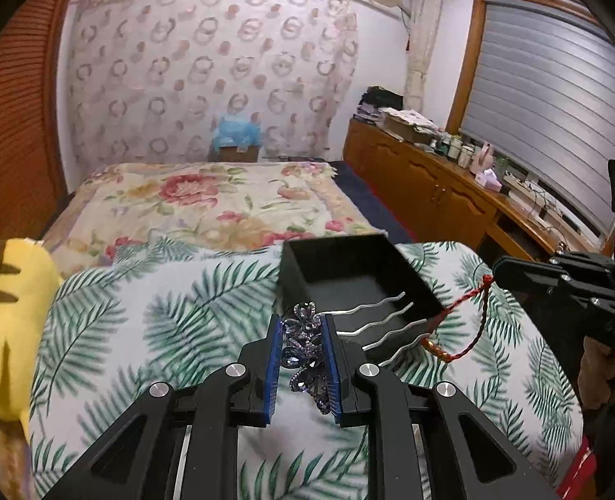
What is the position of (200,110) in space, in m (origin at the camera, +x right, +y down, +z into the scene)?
(-0.794, -1.050, 1.566)

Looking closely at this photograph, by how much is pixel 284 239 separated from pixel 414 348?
0.612m

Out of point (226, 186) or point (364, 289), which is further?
point (226, 186)

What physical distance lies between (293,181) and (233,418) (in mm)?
1191

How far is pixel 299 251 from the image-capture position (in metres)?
0.258

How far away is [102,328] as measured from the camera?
18.0cm

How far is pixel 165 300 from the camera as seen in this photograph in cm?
22.7

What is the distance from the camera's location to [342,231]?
35.82 inches

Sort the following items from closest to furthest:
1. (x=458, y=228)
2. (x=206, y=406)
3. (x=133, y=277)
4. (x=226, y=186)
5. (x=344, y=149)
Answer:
(x=206, y=406), (x=133, y=277), (x=226, y=186), (x=458, y=228), (x=344, y=149)

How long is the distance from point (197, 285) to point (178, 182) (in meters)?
0.948

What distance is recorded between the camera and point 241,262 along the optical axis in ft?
0.943

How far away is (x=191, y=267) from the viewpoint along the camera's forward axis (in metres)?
0.267

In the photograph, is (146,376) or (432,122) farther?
(432,122)

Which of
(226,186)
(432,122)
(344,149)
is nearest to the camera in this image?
(226,186)

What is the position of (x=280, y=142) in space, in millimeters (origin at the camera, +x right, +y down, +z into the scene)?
(-221, -892, 1961)

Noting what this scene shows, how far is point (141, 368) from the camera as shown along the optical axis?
16.6cm

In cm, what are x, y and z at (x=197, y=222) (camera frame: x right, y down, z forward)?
(-37.3, -9.5, 80.2)

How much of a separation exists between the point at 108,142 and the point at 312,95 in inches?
65.40

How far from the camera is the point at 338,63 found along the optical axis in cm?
165.3

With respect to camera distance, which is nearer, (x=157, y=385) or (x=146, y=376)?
(x=157, y=385)

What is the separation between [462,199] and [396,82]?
4.560ft

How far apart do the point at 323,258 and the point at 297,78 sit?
1939 mm

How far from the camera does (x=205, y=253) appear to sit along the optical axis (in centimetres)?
67.4
